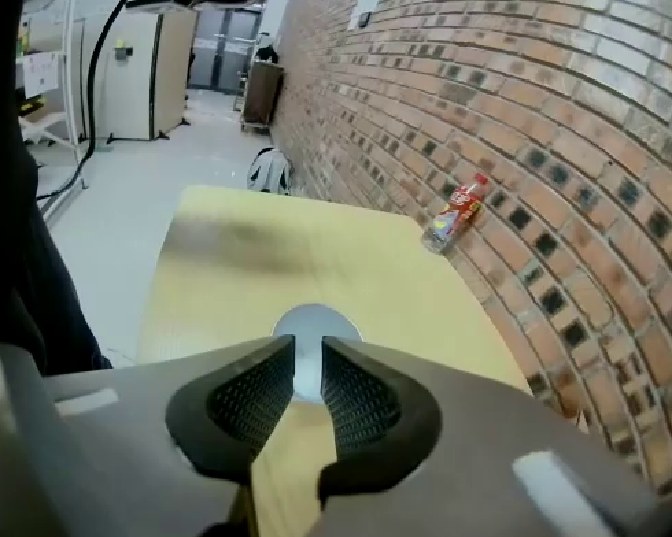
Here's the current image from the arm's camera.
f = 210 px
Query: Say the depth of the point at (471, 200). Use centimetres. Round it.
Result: That's 39 cm.
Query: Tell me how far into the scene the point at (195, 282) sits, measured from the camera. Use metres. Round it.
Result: I'd say 0.21 m.
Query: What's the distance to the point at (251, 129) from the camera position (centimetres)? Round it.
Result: 251 cm from the camera.
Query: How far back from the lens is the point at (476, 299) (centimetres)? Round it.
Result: 43 cm or so.
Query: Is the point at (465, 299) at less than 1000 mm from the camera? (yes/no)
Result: Yes.
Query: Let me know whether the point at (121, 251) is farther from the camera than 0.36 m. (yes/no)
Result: Yes.
